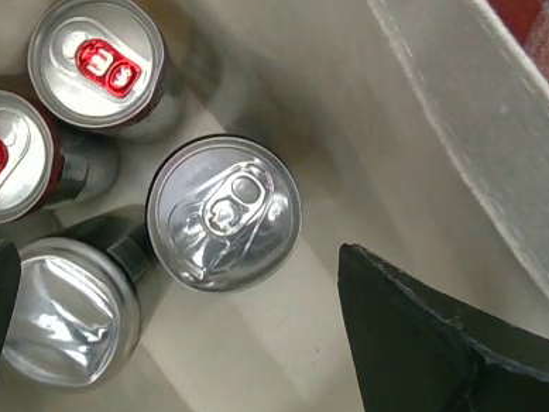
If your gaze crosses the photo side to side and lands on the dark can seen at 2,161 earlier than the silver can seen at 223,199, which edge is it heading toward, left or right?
Right

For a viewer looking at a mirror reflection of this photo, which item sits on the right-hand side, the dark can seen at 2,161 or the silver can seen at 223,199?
The dark can

